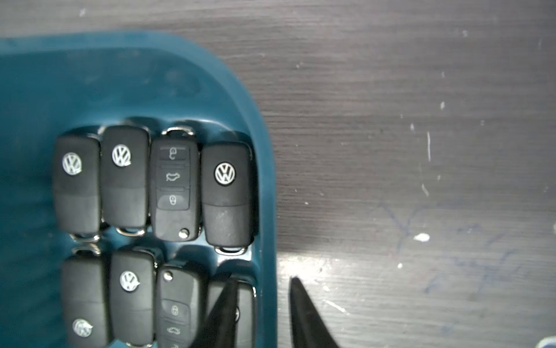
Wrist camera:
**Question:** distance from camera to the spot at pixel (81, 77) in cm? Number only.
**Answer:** 9.0

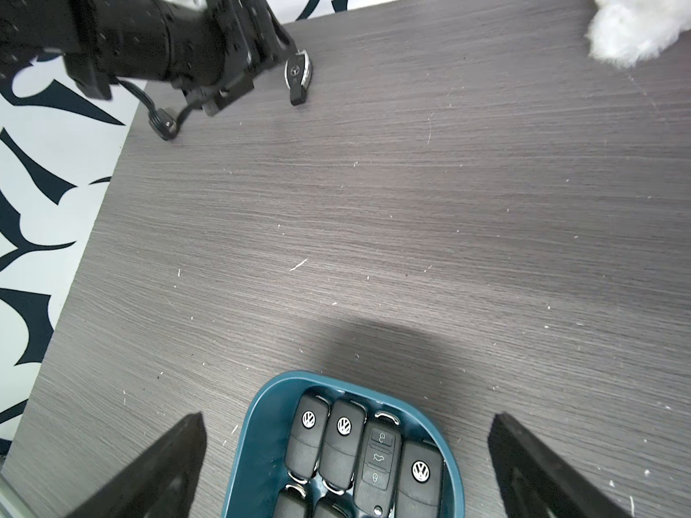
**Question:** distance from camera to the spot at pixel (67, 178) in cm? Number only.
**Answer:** 54.5

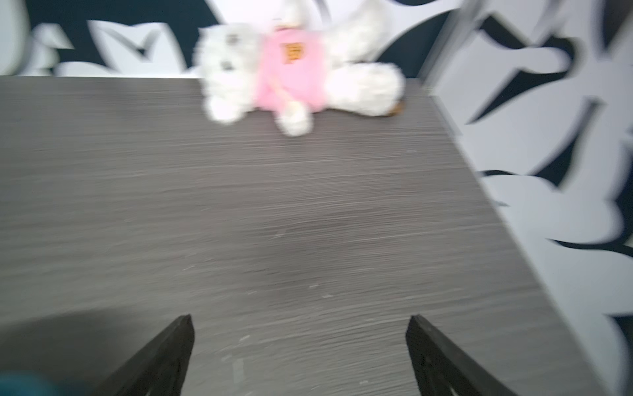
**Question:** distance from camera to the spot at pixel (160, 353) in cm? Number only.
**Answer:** 7.3

